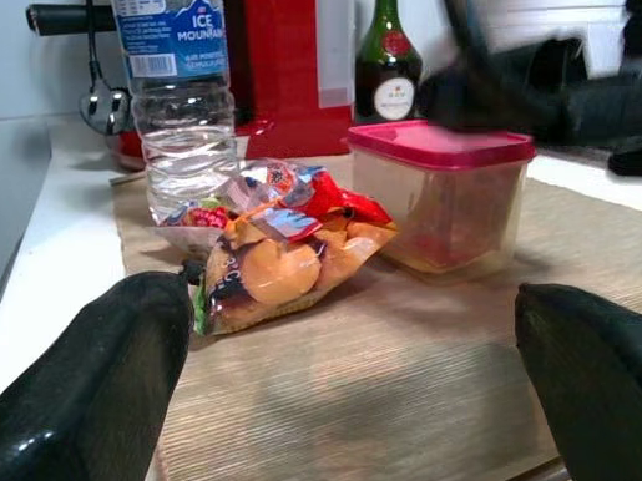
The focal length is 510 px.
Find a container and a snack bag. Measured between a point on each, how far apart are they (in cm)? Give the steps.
Container: at (439, 190), depth ≈ 24.1 cm
Snack bag: at (277, 253), depth ≈ 21.1 cm
Gap in the image plane ≈ 8.0 cm
Depth gap = 24.1 − 21.1 = 3.0 cm
Total distance = √(gap in the image plane² + depth gap²) = √(8.0² + 3.0²) = 8.5 cm
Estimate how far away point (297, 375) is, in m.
0.192
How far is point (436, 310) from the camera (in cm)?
23.0
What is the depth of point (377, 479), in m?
0.204
